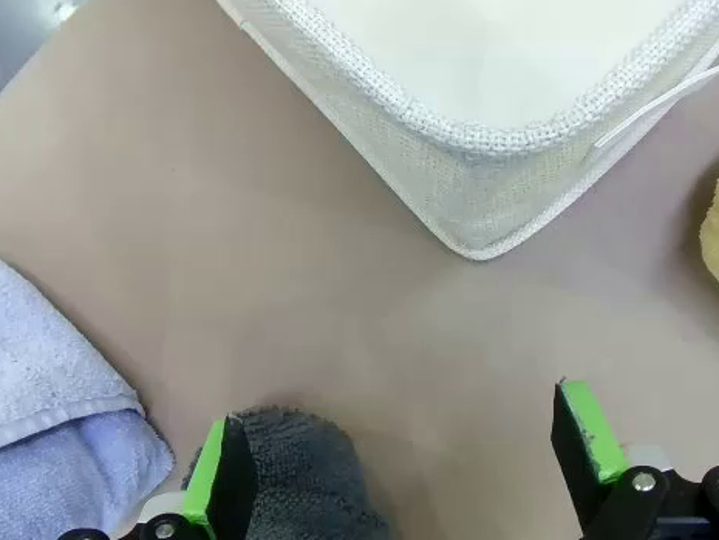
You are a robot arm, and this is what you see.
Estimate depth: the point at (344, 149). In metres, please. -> ~0.256 metres
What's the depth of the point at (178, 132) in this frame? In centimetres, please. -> ~27.4 centimetres
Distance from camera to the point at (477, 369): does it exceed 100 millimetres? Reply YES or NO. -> YES
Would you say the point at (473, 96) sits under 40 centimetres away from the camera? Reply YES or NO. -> YES
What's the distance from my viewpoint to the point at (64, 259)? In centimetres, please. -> ~28.3 centimetres
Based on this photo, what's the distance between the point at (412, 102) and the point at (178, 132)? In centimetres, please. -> ~19.9 centimetres
